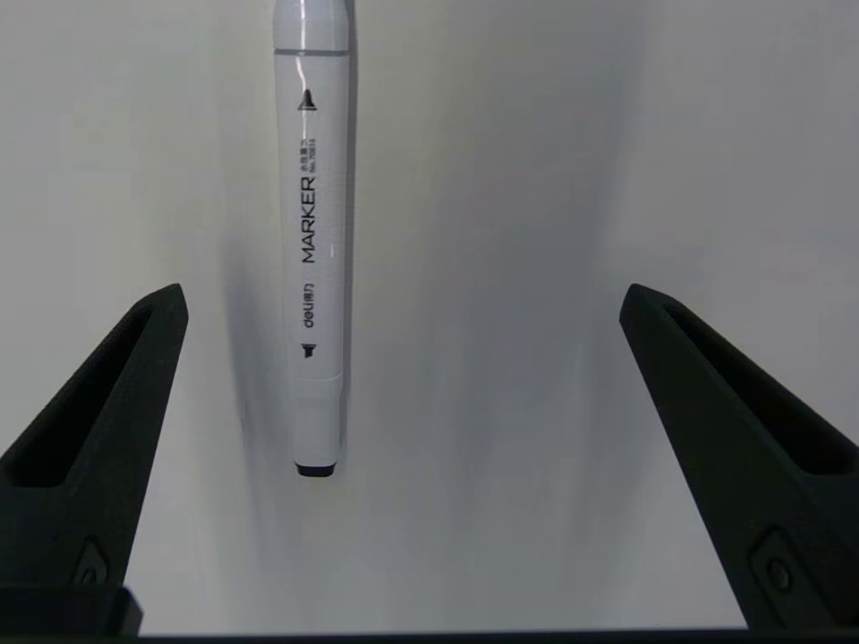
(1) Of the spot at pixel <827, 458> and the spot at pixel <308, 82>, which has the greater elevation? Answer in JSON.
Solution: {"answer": "spot at pixel <827, 458>"}
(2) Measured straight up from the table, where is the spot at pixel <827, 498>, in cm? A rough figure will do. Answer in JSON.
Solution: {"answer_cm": 9}
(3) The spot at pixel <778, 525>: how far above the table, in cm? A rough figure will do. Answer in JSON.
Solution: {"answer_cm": 9}
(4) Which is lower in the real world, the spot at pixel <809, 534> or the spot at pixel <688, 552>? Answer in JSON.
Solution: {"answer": "spot at pixel <688, 552>"}
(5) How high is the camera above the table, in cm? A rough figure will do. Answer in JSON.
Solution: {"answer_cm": 15}
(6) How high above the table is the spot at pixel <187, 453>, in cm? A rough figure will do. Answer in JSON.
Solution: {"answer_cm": 0}
